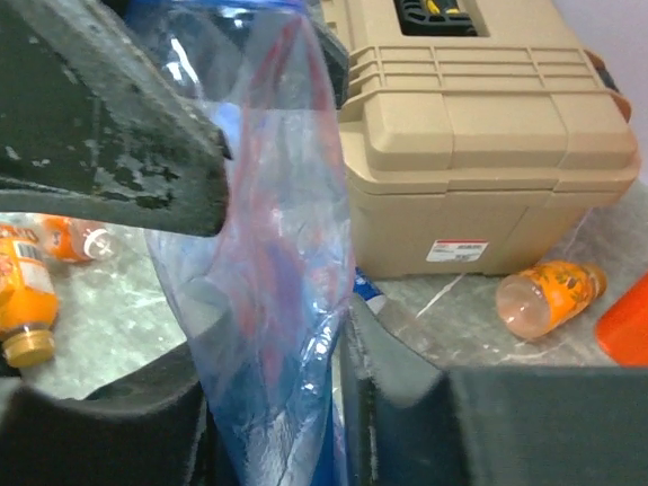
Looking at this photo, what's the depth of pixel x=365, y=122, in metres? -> 0.378 meters
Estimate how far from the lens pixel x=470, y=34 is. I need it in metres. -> 0.435 meters
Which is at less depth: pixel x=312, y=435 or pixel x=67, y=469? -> pixel x=67, y=469
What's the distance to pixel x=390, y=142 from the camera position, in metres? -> 0.354 meters
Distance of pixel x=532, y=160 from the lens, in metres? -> 0.372 meters
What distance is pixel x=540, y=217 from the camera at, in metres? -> 0.435 meters
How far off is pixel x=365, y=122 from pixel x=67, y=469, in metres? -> 0.359 meters
